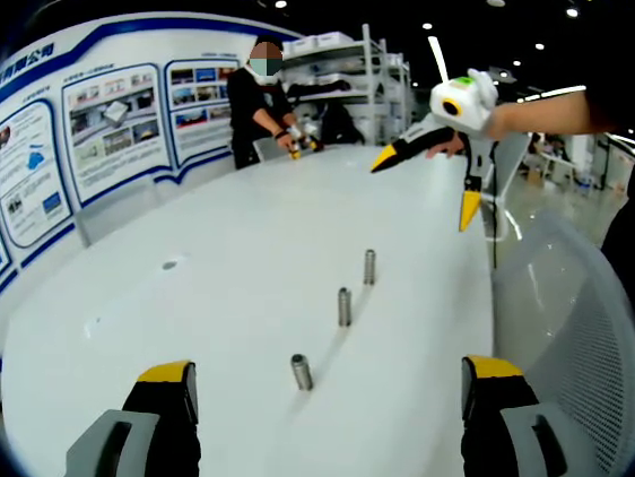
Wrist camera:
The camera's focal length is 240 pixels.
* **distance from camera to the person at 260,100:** 139.3 cm
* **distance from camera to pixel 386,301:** 32.6 cm
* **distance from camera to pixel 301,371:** 19.6 cm
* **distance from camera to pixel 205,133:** 212.9 cm
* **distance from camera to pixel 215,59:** 186.9 cm
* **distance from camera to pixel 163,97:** 158.8 cm
